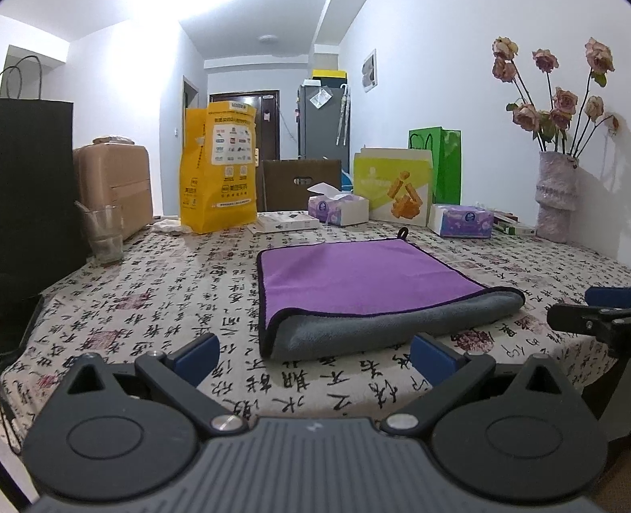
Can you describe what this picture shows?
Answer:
A black gripper faces a table with a letter-patterned cover, where a folded purple and grey cloth lies in front of bags, boxes, tissues and a vase of flowers in a white-walled room.
Work out how far the green bag at pixel x=442, y=163 is from the camera's viewpoint. Measure in mm. Just the number.
Answer:
746
Of the yellow bag at pixel x=217, y=171 and the purple towel at pixel x=358, y=275, is the latter farther from the camera? Write 1 for yes and 0 for no.
Answer:
0
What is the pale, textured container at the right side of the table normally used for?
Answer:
It is a vase, normally used for holding flowers.
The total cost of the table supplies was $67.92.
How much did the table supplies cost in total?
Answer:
$67.92
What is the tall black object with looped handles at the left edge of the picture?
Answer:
It is a black carrier bag.
What's the camera depth reading for the spot at pixel x=523, y=187 in mm? Just the number.
Answer:
853
